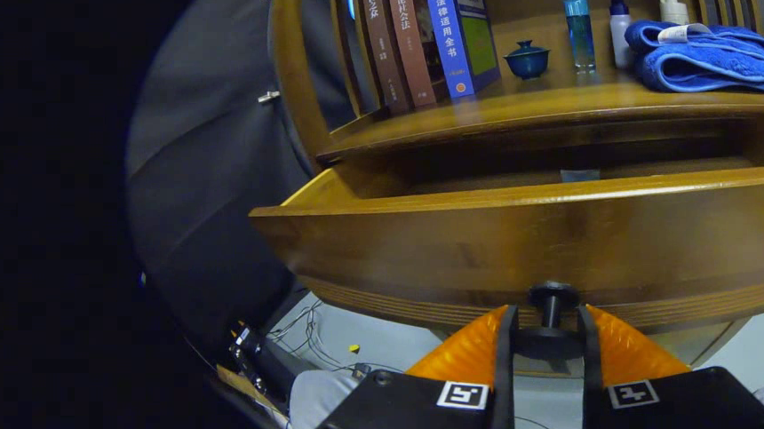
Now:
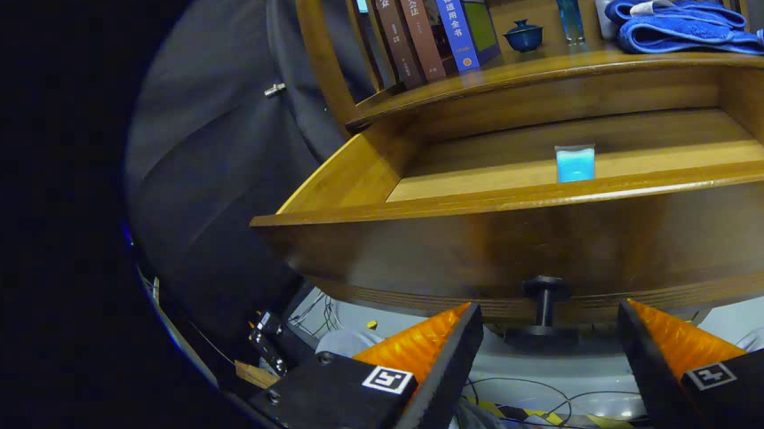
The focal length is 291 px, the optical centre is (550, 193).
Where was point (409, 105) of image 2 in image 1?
[389, 140]
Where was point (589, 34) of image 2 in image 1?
[601, 60]
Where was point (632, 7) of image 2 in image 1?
[661, 32]
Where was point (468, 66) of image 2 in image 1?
[462, 92]
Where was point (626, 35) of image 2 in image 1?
[654, 67]
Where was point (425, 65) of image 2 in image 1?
[413, 88]
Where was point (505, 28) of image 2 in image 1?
[506, 50]
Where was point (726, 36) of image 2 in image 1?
out of view
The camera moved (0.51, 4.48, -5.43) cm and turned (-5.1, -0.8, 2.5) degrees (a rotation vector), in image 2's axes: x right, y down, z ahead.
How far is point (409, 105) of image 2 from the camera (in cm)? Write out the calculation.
Match in image 1: (389, 140)
Lens distortion: too large to triangulate
Depth by eye ~ 28.0 cm
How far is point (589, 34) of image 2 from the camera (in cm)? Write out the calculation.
Match in image 1: (601, 60)
Lens distortion: too large to triangulate
Depth by eye ~ 49.7 cm
